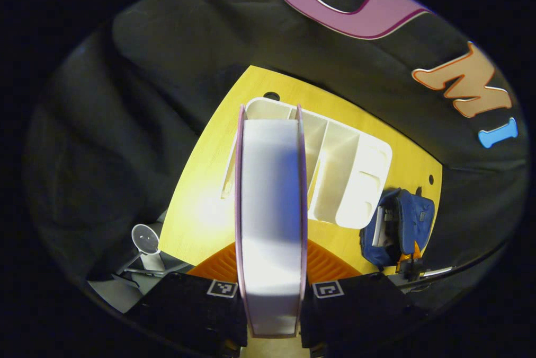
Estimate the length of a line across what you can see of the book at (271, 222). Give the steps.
Real size ≈ 4.1 cm
Edge pixels: (235, 222), (307, 222)
Size in pixels = 307 − 235 = 72 px
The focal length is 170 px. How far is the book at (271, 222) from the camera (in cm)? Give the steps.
Depth = focal length × real size ÷ size in pixels = 170 × 4.1 ÷ 72 = 9.7 cm
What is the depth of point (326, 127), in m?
0.337
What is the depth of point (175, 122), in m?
0.581
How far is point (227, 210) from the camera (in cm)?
44.9
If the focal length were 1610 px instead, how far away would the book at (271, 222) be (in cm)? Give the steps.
Depth = focal length × real size ÷ size in pixels = 1610 × 4.1 ÷ 72 = 91.7 cm
